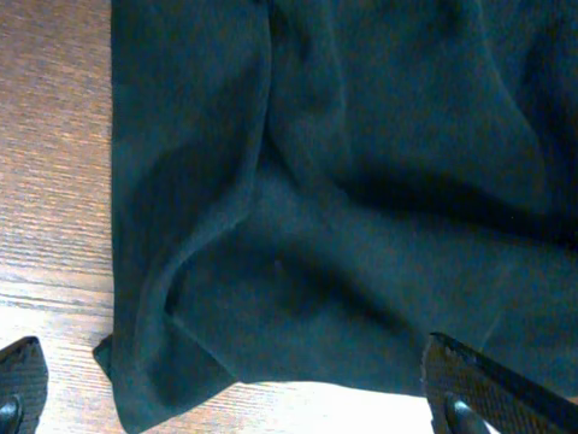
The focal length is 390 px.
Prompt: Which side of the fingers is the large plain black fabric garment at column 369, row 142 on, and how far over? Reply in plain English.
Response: The arm's lateral step to align the jaws with the large plain black fabric garment is 6.0 cm to the right.

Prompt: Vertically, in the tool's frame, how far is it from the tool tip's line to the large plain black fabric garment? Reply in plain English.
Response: Looking through the wrist camera, the vertical separation between the gripper's forward line and the large plain black fabric garment is 2.5 cm up.

